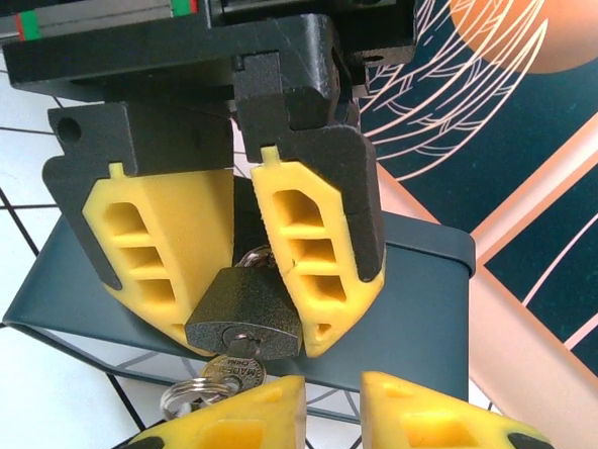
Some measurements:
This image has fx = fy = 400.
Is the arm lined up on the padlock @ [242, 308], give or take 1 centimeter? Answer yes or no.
No.
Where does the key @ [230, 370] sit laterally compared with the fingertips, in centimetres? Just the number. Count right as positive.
-2.6
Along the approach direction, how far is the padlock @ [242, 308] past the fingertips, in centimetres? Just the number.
2.2
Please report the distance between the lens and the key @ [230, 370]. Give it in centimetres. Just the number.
10.5
